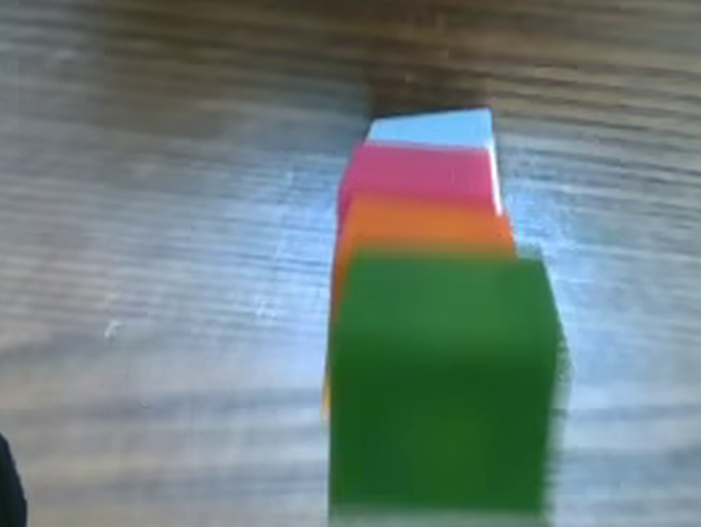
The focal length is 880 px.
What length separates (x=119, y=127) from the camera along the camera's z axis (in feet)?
0.647

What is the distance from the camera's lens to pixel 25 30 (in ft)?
0.627

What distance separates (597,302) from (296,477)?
0.087 meters

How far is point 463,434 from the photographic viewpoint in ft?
0.306

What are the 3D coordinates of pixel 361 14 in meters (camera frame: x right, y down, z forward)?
(0.003, -0.052, 0.182)

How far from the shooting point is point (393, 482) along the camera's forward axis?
0.313 feet

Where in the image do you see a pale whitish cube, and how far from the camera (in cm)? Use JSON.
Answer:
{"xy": [436, 133], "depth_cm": 17.5}

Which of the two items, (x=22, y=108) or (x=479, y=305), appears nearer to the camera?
(x=479, y=305)

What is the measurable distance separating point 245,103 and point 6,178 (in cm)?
5.7

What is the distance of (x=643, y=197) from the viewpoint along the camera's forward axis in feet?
0.625

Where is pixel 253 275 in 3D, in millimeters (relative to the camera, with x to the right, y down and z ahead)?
(-22, 3, 207)

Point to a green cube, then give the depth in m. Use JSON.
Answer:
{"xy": [441, 388], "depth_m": 0.092}

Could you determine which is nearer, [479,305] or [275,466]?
[479,305]

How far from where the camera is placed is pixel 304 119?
19.2 centimetres

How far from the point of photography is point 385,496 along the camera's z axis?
9.6 cm

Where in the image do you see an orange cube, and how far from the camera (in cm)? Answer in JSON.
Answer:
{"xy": [425, 224], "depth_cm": 12.8}

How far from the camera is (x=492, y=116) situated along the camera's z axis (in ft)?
0.616

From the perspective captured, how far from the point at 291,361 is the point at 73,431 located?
2.30 inches
